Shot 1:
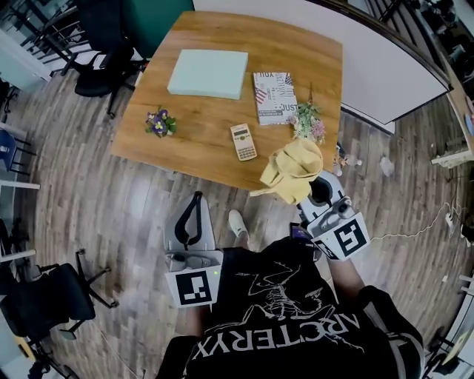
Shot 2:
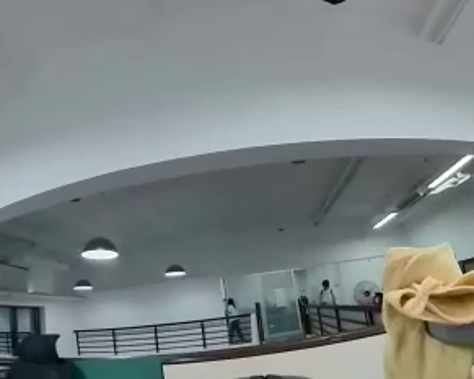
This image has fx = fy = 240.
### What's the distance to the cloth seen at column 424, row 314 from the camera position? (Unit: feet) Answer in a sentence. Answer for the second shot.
The depth of the cloth seen at column 424, row 314 is 0.5 ft.

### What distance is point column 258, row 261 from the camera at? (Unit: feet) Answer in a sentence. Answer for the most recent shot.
Point column 258, row 261 sits 16.5 ft from the camera.

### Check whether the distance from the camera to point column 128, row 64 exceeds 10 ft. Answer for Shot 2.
Nope.

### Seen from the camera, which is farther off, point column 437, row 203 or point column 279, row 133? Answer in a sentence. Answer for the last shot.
Measured from the camera, the farther of point column 437, row 203 and point column 279, row 133 is point column 437, row 203.

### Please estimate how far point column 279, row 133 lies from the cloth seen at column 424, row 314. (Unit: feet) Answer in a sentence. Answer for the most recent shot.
The straight-line distance between point column 279, row 133 and the cloth seen at column 424, row 314 is 4.9 ft.

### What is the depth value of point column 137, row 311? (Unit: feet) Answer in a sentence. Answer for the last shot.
The estimated depth of point column 137, row 311 from the camera is 17.8 ft.

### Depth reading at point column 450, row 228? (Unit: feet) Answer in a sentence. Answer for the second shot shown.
Measured from the camera, point column 450, row 228 is 13.3 ft away.

